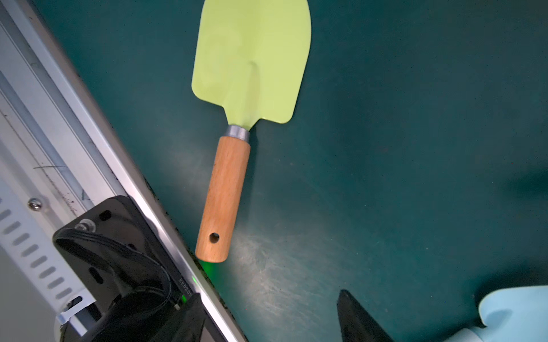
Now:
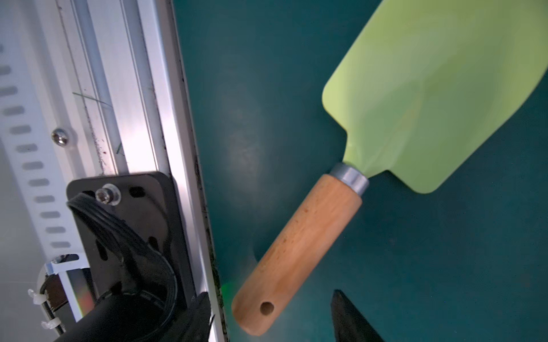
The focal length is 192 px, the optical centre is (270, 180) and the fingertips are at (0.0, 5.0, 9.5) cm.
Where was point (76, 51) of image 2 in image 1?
[27, 140]
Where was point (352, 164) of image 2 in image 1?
[233, 124]
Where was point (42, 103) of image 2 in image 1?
[12, 185]
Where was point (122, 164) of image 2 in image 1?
[89, 205]
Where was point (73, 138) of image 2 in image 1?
[45, 201]
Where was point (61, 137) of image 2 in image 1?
[36, 204]
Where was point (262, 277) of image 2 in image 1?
[204, 220]
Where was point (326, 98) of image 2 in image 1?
[196, 91]
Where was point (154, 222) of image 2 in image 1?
[128, 233]
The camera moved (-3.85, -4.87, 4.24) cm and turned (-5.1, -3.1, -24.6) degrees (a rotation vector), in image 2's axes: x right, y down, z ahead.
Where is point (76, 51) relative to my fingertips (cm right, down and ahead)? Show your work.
In image 1: (27, 140)
Lens distortion: small, but non-square pixels can throw off triangulation
Estimated depth ≈ 11.0 cm
Right of the camera ≈ -11.2 cm
Down from the camera ≈ -7.0 cm
Offset = (right, down, depth) - fingertips = (-11.2, -7.0, 11.0) - (0.0, 5.0, 9.5) = (-11.2, -12.0, 1.5) cm
Between the fingers? no
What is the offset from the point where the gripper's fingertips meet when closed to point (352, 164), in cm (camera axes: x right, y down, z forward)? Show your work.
In image 1: (233, 124)
Lens distortion: small
With the camera's turn undone = (233, 124) rotated by (5.1, 3.1, 24.6) degrees = (273, 97)
Parallax in x = 273 - 352 = -79 px
Pixels from centre = 273 - 270 = 3 px
Depth = (focal length * move right - pixels from centre * move ahead) / parallax = (192 * (-3.85) - 3 * 4.24) / (-79) = (-739.2 - 12.72) / (-79) = -751.92 / (-79) = 9.5 cm
Right of the camera = (x - centre x) * depth / focal length = (352 - 270) * 9.5 / 192 = 4.1 cm
Down from the camera = (y - centre y) * depth / focal length = (164 - 180) * 9.5 / 192 = -0.8 cm
Offset = (right, down, depth) - fingertips = (4.1, -0.8, 9.5) - (0.0, 5.0, 9.5) = (4.1, -5.8, 0.0) cm
Between the fingers? no
